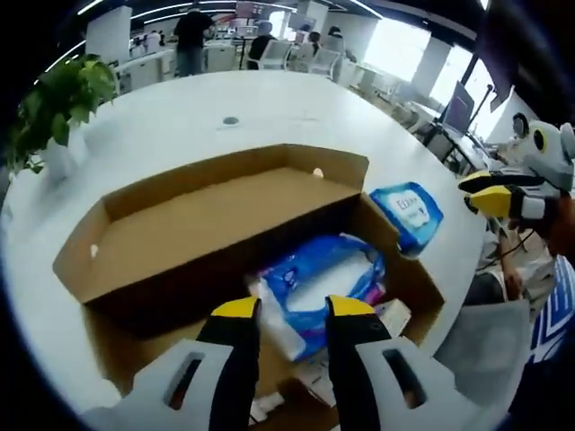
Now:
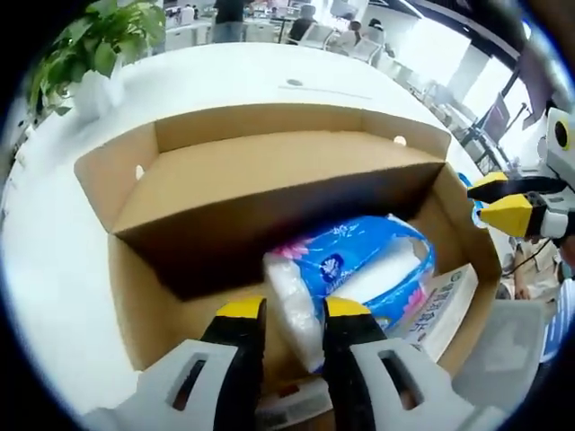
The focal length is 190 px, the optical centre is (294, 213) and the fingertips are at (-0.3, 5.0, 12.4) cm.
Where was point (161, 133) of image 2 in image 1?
[110, 207]
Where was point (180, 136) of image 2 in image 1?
[126, 206]
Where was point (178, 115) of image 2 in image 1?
[122, 188]
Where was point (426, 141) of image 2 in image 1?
[343, 171]
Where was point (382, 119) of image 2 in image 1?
[302, 153]
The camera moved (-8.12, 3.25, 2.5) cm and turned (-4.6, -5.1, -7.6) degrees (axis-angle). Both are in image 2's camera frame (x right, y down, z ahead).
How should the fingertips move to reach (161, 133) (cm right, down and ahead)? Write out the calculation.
Match in image 1: (110, 207)
Lens distortion: too large to triangulate
Depth by eye ≈ 15.7 cm
Right of the camera ≈ -14.7 cm
Down from the camera ≈ -8.9 cm
Offset = (right, down, depth) − fingertips = (-14.7, -8.9, 15.7) − (-0.3, 5.0, 12.4) = (-14.4, -13.9, 3.3) cm
Between the fingers? no
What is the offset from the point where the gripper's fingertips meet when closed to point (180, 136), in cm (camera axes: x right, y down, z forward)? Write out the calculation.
Match in image 1: (126, 206)
Lens distortion: too large to triangulate
Depth by eye ≈ 17.0 cm
Right of the camera ≈ -12.7 cm
Down from the camera ≈ -8.6 cm
Offset = (right, down, depth) − fingertips = (-12.7, -8.6, 17.0) − (-0.3, 5.0, 12.4) = (-12.4, -13.6, 4.6) cm
Between the fingers? no
